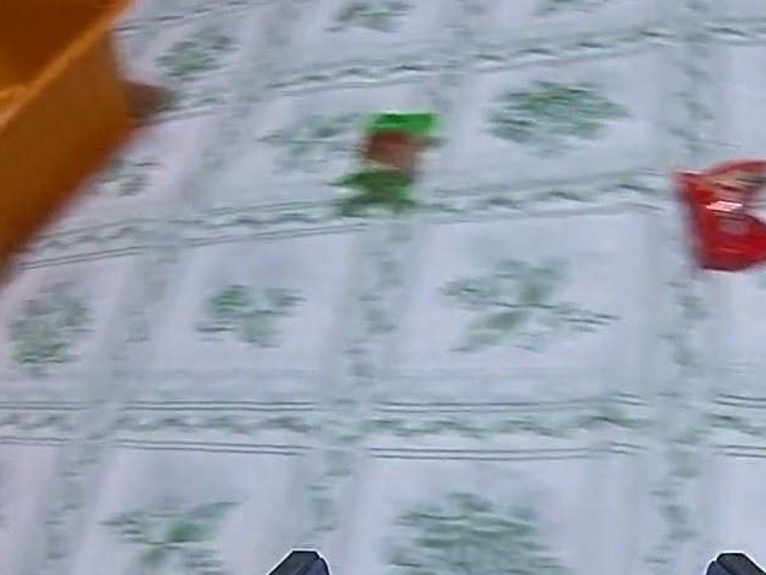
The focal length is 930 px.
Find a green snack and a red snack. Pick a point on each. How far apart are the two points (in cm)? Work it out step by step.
Green snack: pixel (392, 156), depth ≈ 32.1 cm
Red snack: pixel (725, 226), depth ≈ 26.4 cm
Difference in the image plane ≈ 11.0 cm
Depth difference = 32.1 − 26.4 = 5.7 cm
Total distance = √(difference in the image plane² + depth difference²) = √(11.0² + 5.7²) = 12.4 cm
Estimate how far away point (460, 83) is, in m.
0.359
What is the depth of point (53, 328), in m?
0.339
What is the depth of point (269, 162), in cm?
35.8
